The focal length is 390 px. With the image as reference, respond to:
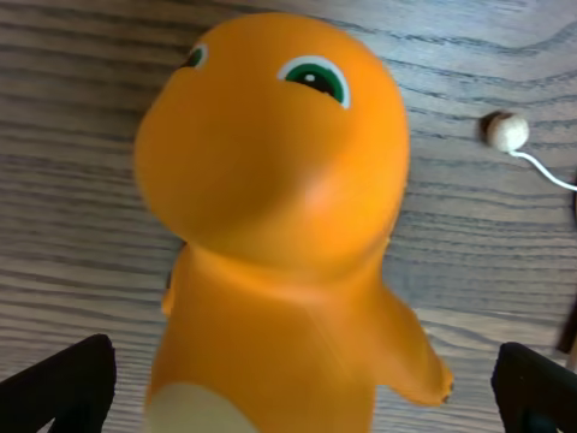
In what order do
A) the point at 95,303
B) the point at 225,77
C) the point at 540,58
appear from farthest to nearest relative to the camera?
1. the point at 95,303
2. the point at 540,58
3. the point at 225,77

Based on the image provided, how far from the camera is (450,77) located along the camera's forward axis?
127 millimetres

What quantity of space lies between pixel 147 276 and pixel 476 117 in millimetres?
136

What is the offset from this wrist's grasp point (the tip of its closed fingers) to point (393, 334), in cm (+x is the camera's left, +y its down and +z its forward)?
(-2.4, -0.2, 0.8)

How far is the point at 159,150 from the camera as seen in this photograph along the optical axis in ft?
0.251

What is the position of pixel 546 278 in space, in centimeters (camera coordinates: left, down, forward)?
(-10.6, 2.5, 15.4)

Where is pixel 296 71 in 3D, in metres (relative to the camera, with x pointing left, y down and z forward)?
(-0.002, -0.028, 0.074)

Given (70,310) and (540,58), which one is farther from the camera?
(70,310)

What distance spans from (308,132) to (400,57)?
0.239 ft

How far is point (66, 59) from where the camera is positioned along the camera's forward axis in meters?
0.128

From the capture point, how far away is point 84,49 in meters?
0.126

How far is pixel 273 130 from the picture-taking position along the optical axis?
0.071 meters

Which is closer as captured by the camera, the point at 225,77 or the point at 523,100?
the point at 225,77

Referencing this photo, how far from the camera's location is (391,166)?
0.264 feet

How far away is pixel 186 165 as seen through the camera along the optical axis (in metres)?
0.074

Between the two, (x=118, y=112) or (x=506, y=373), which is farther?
(x=118, y=112)

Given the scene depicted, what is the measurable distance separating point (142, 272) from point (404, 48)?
126 millimetres

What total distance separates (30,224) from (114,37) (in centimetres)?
7.6

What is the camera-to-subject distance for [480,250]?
15.0cm

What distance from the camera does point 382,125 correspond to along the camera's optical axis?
3.13 inches

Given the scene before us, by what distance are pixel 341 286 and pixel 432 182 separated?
0.234 feet

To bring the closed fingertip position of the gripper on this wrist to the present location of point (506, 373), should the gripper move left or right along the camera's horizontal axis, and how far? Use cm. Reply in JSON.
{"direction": "right", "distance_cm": 4.7}

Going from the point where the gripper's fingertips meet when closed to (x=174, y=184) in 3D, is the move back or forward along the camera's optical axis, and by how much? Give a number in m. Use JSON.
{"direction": "back", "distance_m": 0.020}

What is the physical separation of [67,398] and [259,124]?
66mm

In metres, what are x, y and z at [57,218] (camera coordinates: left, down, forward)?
(0.086, 0.001, 0.148)

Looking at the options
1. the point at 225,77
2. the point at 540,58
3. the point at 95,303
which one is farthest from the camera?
the point at 95,303

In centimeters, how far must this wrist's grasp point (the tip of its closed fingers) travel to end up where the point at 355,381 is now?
1.5
